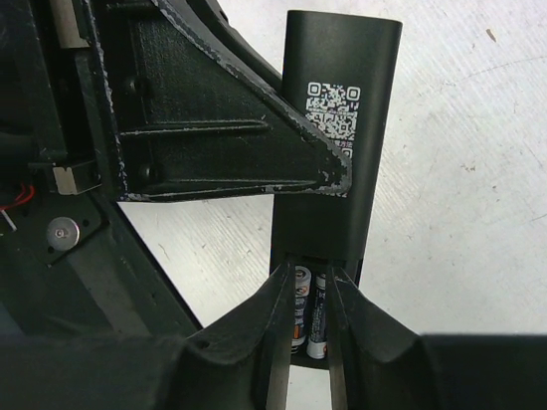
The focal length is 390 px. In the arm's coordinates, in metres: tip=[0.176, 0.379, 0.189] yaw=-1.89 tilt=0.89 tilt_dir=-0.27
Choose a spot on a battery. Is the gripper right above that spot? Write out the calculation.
Battery: pixel (316, 345)
Where the gripper would land: (311, 270)
Gap right in the image ≈ 0.001 m
Gap up in the image ≈ -0.036 m
Image right, in the arm's axes = (cos(yaw), sin(yaw)) = (cos(-1.89), sin(-1.89)) = (-0.314, -0.949)
Image up, in the arm's axes = (-sin(yaw), cos(yaw)) = (0.949, -0.314)
Move = gap right × image right + gap up × image up = 0.001 × (-0.314, -0.949) + (-0.036) × (0.949, -0.314) = (-0.034, 0.010) m
New position = tip + move = (0.176, 0.379) + (-0.034, 0.010) = (0.142, 0.389) m
Length of the move = √((-0.034)² + 0.010²) = 0.035 m
Lined up (within 0.02 m)? 0.035 ≥ 0.02, so no
